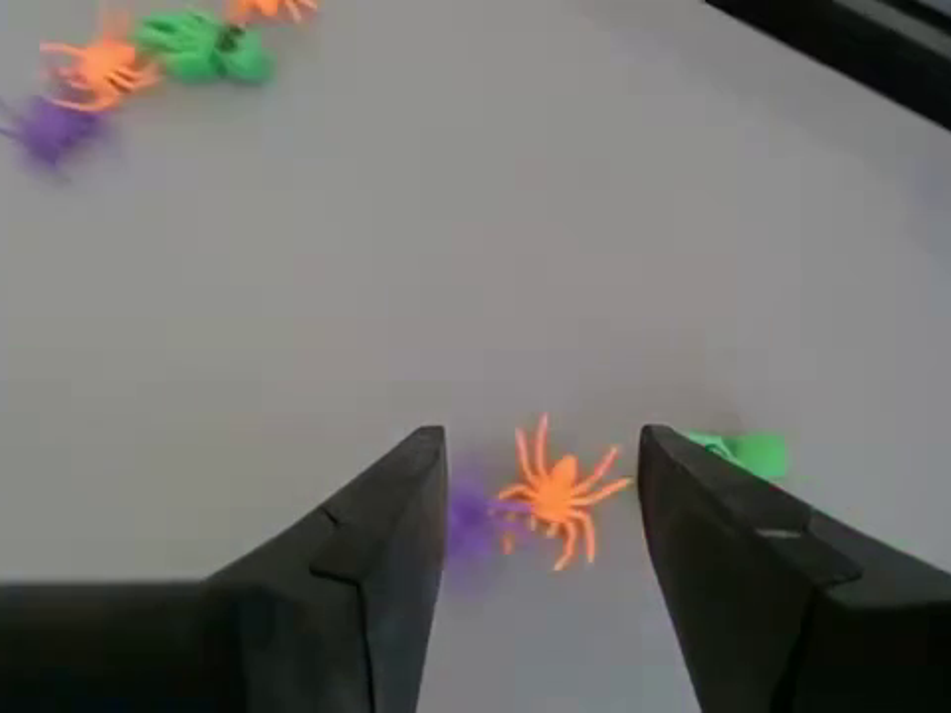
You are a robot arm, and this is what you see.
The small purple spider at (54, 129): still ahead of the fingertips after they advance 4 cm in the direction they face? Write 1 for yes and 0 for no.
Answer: 1
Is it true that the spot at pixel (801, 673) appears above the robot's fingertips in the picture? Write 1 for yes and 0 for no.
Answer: 0.
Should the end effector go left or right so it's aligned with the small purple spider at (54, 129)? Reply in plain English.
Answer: Left, judging by the image.
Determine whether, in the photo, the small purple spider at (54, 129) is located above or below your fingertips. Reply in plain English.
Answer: The small purple spider at (54, 129) appears above the fingertips in the photo.
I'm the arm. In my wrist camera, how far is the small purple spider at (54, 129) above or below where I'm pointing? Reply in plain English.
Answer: Shift 5.1 cm up to line up.
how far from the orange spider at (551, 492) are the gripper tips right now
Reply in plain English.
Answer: About 5.0 cm.
